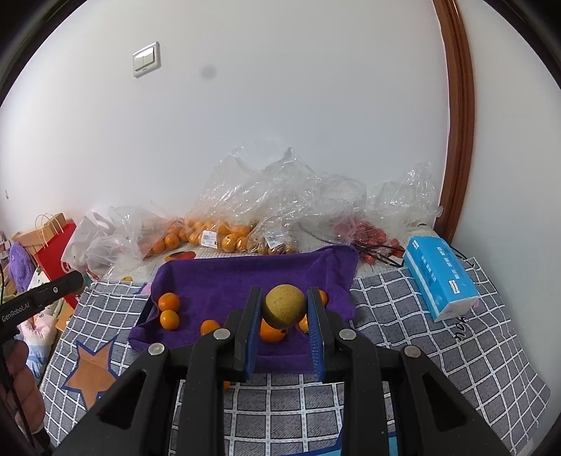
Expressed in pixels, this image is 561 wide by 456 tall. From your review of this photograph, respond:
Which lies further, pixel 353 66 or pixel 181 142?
pixel 181 142

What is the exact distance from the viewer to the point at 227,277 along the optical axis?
0.407m

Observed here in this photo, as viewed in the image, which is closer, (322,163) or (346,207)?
(346,207)

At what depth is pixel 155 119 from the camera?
42.3cm

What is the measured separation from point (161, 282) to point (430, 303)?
1.585 ft

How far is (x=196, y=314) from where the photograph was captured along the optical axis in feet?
1.101

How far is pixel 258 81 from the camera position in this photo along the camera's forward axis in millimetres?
386

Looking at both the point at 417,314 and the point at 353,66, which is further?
the point at 353,66

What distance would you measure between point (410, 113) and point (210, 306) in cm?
61.3

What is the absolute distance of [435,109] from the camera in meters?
0.380

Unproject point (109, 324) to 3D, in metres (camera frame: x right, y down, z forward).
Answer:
(-0.356, 0.175, 0.305)

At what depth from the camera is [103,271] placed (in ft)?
1.700

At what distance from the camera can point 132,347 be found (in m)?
0.253

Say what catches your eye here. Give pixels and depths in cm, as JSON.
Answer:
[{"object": "oranges", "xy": [169, 314], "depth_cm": 30.1}, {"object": "purple towel", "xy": [245, 277], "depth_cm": 40.4}]

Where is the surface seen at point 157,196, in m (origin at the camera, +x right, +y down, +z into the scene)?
(-0.367, -0.123, 0.541)

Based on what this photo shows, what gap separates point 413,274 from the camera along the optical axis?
0.343 m

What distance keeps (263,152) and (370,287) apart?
373 millimetres

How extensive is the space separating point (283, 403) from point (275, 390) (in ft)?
0.072
